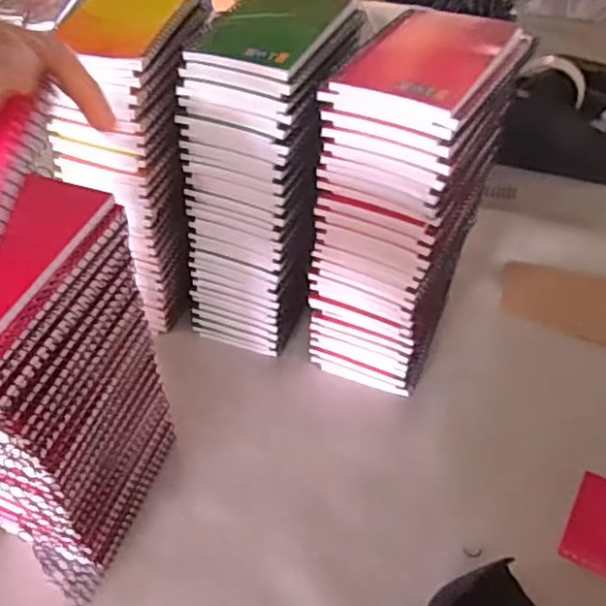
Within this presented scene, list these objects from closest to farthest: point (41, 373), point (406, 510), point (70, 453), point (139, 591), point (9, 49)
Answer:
point (9, 49) < point (41, 373) < point (70, 453) < point (139, 591) < point (406, 510)

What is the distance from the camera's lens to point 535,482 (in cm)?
54.6

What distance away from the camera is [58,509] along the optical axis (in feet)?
1.302

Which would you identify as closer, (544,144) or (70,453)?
(70,453)

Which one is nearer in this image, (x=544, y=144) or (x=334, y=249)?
(x=334, y=249)

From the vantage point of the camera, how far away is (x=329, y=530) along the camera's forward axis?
506 millimetres

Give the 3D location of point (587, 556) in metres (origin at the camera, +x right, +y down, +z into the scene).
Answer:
(0.197, 0.181, 0.500)

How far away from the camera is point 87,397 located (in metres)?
0.396

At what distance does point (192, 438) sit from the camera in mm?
556

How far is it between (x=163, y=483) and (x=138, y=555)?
6.2 centimetres

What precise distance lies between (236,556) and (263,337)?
0.664 feet

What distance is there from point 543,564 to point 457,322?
23.2 cm

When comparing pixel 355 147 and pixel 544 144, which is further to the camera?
pixel 544 144

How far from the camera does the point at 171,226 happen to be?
55.7 cm

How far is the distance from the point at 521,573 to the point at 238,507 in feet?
0.679

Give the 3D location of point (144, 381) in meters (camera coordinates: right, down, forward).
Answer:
(-0.118, 0.058, 0.471)

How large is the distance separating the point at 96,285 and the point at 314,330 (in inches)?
10.37

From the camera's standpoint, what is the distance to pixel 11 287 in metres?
0.312

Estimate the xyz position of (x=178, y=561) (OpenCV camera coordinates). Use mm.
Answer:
(-95, 194, 480)

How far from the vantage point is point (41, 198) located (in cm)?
34.9

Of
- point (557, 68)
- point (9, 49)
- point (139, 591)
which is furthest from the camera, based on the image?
point (557, 68)

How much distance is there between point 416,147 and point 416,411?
24.6cm

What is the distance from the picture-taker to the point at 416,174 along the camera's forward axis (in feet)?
1.495
